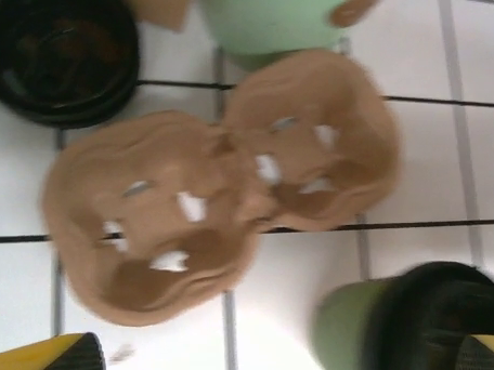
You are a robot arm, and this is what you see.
To put the black lid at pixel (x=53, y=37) where the brown pulp cup carrier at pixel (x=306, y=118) is, should it go right or left in the photo? Right.
To be placed on the black lid, does the brown pulp cup carrier have to go down or up in the frame? Up.
gripper goes 20 in forward, fingertips past the black lid? True or false? True.
